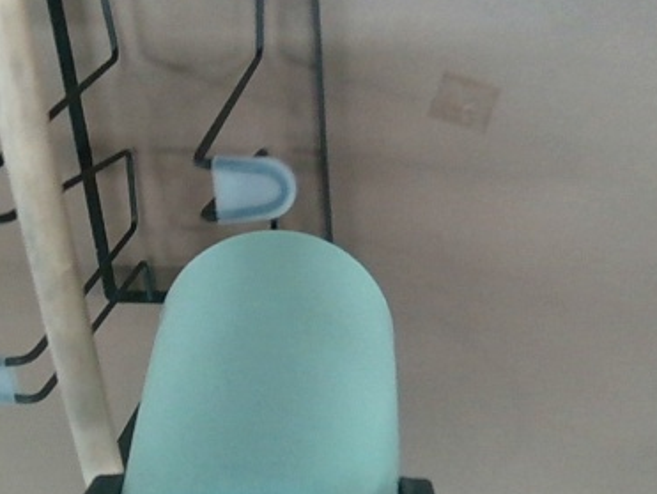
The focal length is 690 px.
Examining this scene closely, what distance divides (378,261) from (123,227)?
0.473 ft

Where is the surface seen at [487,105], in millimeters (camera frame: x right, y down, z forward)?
(78, -70, 340)

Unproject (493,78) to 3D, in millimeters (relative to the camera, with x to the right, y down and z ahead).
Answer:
(80, -81, 335)

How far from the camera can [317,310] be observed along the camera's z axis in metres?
0.162

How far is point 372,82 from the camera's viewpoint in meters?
0.340

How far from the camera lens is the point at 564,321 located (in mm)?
383

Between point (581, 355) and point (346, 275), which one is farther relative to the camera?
point (581, 355)

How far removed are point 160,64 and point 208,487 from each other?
0.893 ft

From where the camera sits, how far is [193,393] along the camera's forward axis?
139 mm

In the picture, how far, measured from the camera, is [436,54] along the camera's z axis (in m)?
0.333

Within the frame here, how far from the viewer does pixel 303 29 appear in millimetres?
333

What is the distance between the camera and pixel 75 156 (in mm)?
369

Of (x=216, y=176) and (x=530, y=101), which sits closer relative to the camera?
(x=216, y=176)

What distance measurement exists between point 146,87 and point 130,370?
0.177 m

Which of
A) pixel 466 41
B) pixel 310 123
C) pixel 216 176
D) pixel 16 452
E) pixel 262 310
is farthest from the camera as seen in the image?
pixel 16 452

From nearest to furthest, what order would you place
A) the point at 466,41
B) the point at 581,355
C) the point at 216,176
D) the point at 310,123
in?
the point at 216,176 → the point at 466,41 → the point at 310,123 → the point at 581,355

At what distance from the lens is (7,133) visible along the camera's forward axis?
179 mm

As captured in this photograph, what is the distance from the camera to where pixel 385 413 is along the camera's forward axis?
0.496ft

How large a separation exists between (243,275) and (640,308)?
0.921 ft

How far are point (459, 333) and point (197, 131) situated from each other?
183 millimetres

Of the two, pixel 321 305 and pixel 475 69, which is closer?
pixel 321 305

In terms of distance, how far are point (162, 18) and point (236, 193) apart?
0.514ft

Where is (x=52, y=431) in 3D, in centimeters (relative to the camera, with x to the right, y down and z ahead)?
(-18.4, 12.3, 44.8)
